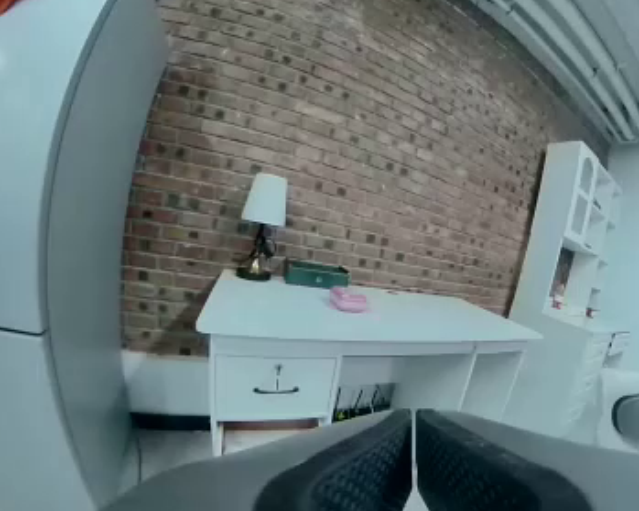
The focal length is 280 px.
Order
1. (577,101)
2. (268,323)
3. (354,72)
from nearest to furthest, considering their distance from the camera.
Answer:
(268,323) → (354,72) → (577,101)

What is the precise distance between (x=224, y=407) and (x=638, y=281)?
3243 mm

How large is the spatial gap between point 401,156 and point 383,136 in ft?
0.47

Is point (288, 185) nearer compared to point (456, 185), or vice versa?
point (288, 185)

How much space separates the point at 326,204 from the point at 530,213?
158.8 centimetres

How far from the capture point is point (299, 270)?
3.776ft

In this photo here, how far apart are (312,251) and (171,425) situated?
1054 millimetres

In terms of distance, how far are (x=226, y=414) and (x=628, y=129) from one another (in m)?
3.79

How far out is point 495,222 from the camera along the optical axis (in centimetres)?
159.9

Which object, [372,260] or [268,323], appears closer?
[268,323]

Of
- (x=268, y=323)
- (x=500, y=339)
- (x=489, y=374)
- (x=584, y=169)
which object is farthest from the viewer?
(x=584, y=169)

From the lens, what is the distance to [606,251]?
176.0 cm

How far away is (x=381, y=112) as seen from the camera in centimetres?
130.0

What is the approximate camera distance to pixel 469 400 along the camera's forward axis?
1.17 metres

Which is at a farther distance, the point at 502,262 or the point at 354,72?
the point at 502,262

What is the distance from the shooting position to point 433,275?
152.0cm

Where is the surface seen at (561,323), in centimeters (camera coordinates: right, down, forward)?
(149.4, 42.5, 126.2)

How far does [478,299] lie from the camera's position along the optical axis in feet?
5.43

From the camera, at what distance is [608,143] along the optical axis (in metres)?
1.94

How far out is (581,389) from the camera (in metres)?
1.13

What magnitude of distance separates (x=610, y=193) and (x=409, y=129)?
6.686ft

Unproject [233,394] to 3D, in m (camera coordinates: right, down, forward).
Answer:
(-0.244, 0.359, 0.711)

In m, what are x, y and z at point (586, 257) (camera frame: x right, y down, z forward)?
(2.282, -0.029, 1.666)
